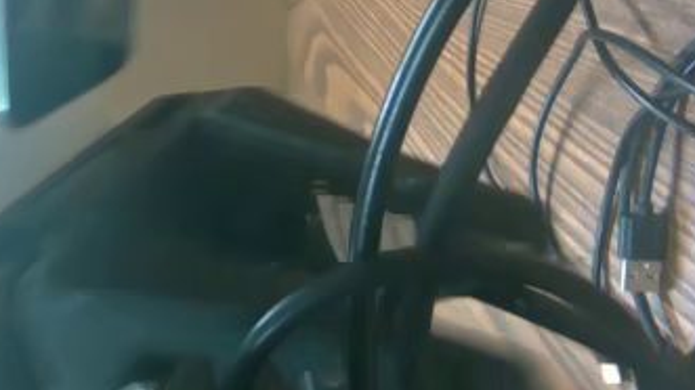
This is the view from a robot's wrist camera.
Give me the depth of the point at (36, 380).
0.110 metres
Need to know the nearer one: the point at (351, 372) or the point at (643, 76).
the point at (351, 372)
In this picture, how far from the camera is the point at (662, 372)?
0.111 metres
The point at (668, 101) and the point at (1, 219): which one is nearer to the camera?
the point at (1, 219)
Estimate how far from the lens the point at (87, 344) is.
0.107 metres
